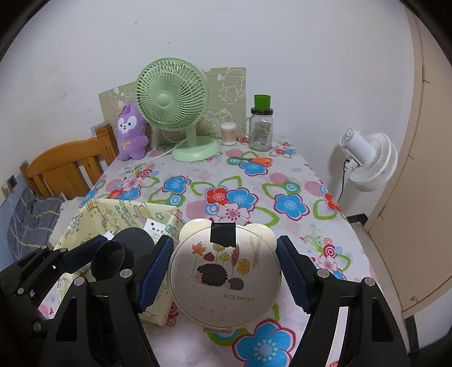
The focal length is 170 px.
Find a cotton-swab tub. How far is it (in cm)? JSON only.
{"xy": [228, 133], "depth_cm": 59.0}
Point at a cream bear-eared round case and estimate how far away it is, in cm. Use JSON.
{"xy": [226, 279], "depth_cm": 9.9}
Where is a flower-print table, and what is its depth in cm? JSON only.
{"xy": [282, 180], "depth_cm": 43.4}
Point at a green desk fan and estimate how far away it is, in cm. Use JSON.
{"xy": [172, 96], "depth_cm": 36.9}
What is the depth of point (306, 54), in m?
0.448
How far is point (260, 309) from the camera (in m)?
0.086
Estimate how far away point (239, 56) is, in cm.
47.3
